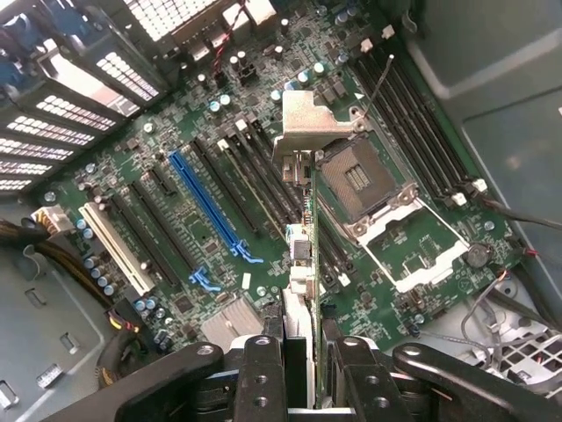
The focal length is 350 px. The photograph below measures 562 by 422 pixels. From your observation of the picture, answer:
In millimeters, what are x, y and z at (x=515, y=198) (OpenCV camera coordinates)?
(189, -14, 275)

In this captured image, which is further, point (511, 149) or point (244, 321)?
point (244, 321)

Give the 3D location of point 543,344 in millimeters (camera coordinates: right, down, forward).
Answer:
(227, 111, 294)

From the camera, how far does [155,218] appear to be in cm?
28.2

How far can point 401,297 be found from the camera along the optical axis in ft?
0.986

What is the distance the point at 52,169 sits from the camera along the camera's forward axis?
273mm

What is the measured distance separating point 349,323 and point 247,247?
112 mm

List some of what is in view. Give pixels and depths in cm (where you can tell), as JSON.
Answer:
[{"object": "green motherboard", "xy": [176, 254], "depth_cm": 29.0}, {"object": "bare processor socket", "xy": [368, 185], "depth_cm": 29.0}, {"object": "gpu", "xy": [306, 236]}]

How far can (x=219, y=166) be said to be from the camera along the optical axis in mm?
286

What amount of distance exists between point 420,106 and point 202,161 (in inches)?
7.25

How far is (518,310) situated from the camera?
1.044ft

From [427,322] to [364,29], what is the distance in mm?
254

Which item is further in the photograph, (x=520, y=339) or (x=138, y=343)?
(x=520, y=339)

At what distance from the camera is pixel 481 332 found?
323 mm

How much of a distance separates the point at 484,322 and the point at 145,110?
358 mm

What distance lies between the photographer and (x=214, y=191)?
0.943ft

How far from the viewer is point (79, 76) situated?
7.51 inches
